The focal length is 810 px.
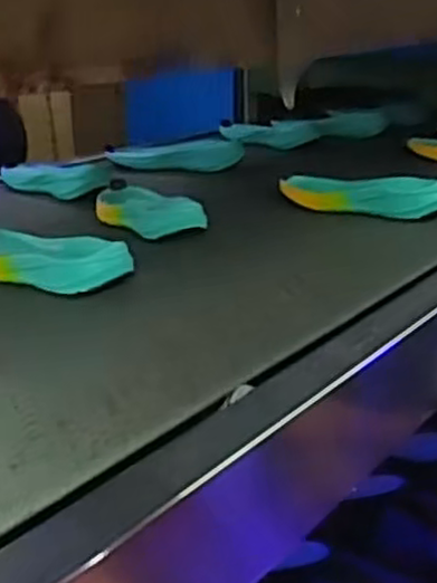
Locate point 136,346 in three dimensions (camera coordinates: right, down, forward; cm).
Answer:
(-6.1, 4.1, 60.3)

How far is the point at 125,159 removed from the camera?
1.296 m

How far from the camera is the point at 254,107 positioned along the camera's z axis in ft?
5.802

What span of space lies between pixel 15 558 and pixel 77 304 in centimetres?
35.1

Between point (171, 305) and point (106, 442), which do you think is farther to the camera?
point (171, 305)

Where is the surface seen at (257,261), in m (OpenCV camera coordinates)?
(0.040, -0.030, 0.820)

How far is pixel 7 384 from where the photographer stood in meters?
0.538

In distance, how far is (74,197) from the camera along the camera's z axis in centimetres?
110.1

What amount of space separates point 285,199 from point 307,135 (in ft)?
1.491

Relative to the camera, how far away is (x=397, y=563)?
1048 mm

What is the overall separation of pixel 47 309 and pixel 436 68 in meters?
1.158

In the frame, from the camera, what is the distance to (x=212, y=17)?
19.1cm

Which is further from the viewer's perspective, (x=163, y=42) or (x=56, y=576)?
(x=56, y=576)

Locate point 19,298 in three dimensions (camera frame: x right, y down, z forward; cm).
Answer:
(-17.5, 0.7, 71.1)

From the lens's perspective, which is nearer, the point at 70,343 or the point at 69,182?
the point at 70,343

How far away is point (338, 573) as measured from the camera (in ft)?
3.263

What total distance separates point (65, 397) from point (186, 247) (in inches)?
14.08

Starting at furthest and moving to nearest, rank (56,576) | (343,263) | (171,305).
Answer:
(343,263)
(171,305)
(56,576)

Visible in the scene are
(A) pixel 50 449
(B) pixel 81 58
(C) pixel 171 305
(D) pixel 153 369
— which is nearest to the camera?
(B) pixel 81 58

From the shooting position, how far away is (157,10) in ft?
0.584

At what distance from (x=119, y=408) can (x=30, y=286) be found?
10.19 inches

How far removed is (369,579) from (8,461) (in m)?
0.677

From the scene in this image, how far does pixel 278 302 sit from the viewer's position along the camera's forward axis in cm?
69.6
